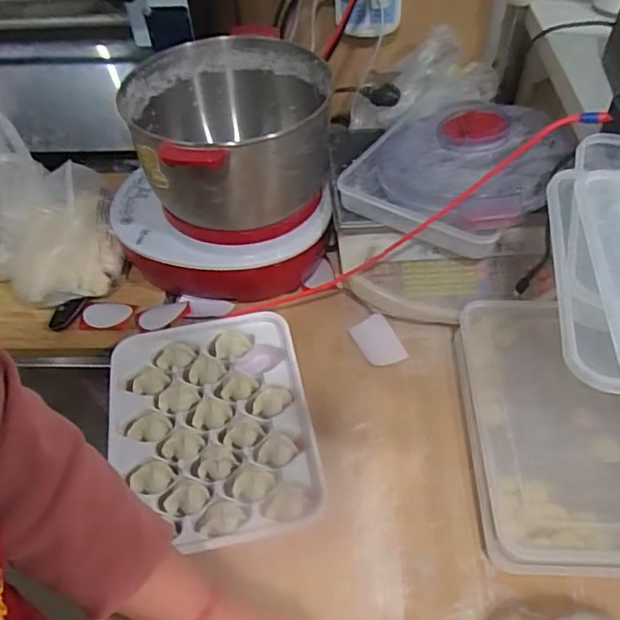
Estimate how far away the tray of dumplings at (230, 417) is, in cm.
66.4
